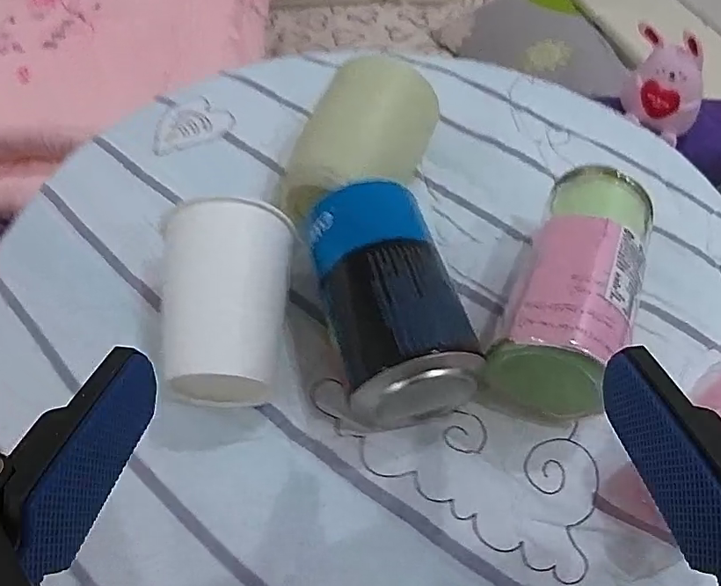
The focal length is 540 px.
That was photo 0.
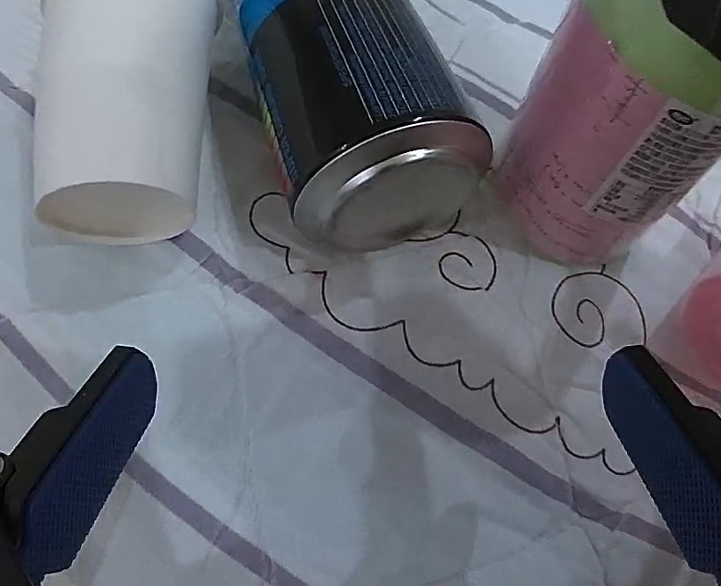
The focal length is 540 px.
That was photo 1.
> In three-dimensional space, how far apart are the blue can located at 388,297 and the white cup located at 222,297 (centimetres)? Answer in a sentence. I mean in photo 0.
Between the blue can located at 388,297 and the white cup located at 222,297, the distance is 7.2 cm.
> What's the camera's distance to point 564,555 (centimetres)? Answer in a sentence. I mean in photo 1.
Looking through the camera, point 564,555 is about 14.8 cm away.
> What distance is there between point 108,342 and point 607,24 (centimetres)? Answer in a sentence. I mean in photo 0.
Measured in 3D, the distance from point 108,342 to point 607,24 is 126.5 cm.
